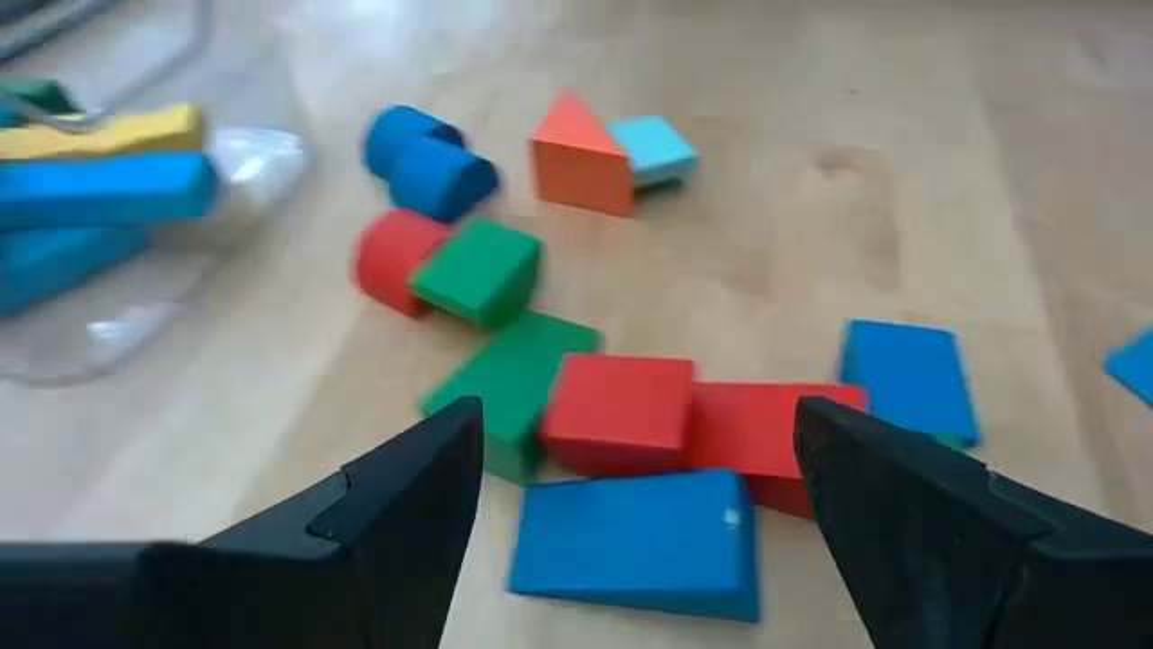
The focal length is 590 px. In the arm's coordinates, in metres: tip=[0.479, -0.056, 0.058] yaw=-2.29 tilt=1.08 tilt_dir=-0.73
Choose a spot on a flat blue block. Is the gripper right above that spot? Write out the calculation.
Flat blue block: pixel (640, 543)
Spot straight below the gripper: (621, 528)
Gap right in the image ≈ 0.004 m
Gap up in the image ≈ -0.003 m
Image right, in the arm's axes = (cos(yaw), sin(yaw)) = (cos(-2.29), sin(-2.29)) = (-0.659, -0.752)
Image up, in the arm's axes = (-sin(yaw), cos(yaw)) = (0.752, -0.659)
Move = gap right × image right + gap up × image up = 0.004 × (-0.659, -0.752) + (-0.003) × (0.752, -0.659) = (-0.005, -0.001) m
Goal = tip + move = (0.479, -0.056) + (-0.005, -0.001) = (0.474, -0.057) m
Length of the move = √((-0.005)² + (-0.001)²) = 0.005 m
Lined up (within 0.02 m)? 0.005 < 0.02, so yes
